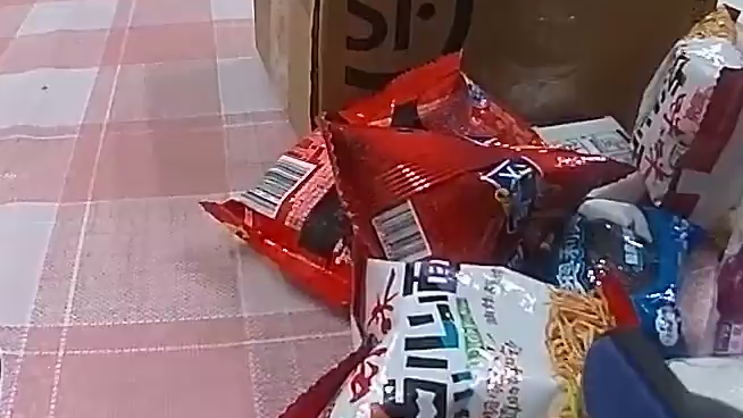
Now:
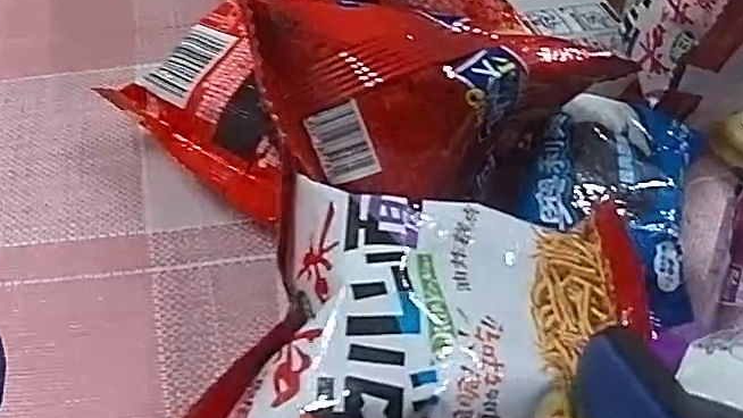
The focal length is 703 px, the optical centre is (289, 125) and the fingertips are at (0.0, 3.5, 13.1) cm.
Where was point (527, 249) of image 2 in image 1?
[542, 299]
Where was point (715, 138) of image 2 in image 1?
[716, 232]
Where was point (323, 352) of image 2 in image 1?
[387, 363]
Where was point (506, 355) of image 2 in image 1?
[524, 365]
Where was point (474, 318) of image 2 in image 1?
[499, 340]
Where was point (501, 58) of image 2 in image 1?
[521, 164]
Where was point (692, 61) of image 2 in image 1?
[686, 165]
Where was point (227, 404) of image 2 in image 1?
[314, 409]
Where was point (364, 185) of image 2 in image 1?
[417, 259]
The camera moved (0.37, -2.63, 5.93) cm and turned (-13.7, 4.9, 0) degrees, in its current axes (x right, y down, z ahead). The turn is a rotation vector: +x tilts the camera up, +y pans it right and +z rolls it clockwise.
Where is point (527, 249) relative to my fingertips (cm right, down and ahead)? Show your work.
Same point in image 1: (542, 299)
Lens distortion: significant, but it mostly cancels in the depth
With the camera's turn undone = (542, 299) rotated by (13.7, -4.9, 0) degrees = (470, 125)
Disparity in y = 125 - 249 = -124 px
Pixels from centre = 125 - 125 = 0 px
Depth = (focal length · move down - pixels from centre · move ahead) / disparity = (703 · (-2.63) - 0 · 5.93) / (-124) = (-1848.89 - 0) / (-124) = -1848.89 / (-124) = 14.9 cm
Right of the camera ≈ 5.3 cm
Down from the camera ≈ 2.8 cm
From the fingertips = (right, down, depth) - fingertips = (5.3, 2.8, 14.9) - (0.0, 3.5, 13.1) = (5.3, -0.7, 1.8) cm
Between the fingers? no
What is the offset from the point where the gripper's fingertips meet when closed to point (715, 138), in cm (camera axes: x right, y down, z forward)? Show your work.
Same point in image 1: (716, 232)
Lens distortion: too large to triangulate
Depth by eye ≈ 24.7 cm
Right of the camera ≈ 17.2 cm
Down from the camera ≈ 0.5 cm
From the fingertips = (right, down, depth) - fingertips = (17.2, 0.5, 24.7) - (0.0, 3.5, 13.1) = (17.2, -3.0, 11.6) cm
Between the fingers? no
